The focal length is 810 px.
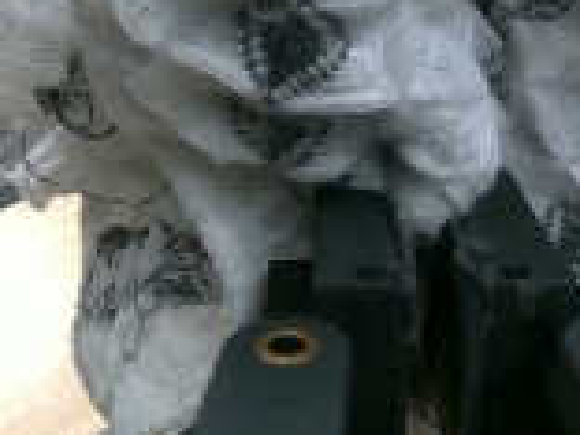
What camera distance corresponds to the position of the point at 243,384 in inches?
2.61

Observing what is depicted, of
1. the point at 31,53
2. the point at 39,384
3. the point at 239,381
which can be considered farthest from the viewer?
the point at 39,384

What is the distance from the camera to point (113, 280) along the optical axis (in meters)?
0.115

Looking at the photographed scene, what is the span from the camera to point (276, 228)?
9.7 centimetres

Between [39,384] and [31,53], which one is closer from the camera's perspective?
[31,53]

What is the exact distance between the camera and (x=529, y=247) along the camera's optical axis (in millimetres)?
80

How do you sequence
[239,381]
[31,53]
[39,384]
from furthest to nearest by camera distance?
1. [39,384]
2. [31,53]
3. [239,381]

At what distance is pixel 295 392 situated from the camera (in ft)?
0.214

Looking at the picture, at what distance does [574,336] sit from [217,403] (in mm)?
31

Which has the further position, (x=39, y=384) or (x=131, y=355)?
(x=39, y=384)

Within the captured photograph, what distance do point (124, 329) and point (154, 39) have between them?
0.043m

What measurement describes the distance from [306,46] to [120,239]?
0.047m

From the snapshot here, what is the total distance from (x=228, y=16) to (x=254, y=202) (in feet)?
0.076

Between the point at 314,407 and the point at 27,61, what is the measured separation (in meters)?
0.057

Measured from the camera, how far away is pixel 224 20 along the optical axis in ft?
0.276

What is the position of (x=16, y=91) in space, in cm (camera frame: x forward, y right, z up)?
(9.9, -3.3, 1.5)

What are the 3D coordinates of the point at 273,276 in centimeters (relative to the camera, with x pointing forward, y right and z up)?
(9.1, -0.2, -0.6)

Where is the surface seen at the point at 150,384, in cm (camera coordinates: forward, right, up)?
(10.6, -1.8, -2.1)

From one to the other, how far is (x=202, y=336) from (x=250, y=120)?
0.101 feet

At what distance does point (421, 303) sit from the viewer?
0.307ft

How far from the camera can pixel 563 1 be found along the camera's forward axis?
0.302ft

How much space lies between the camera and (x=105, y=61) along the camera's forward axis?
9.1cm
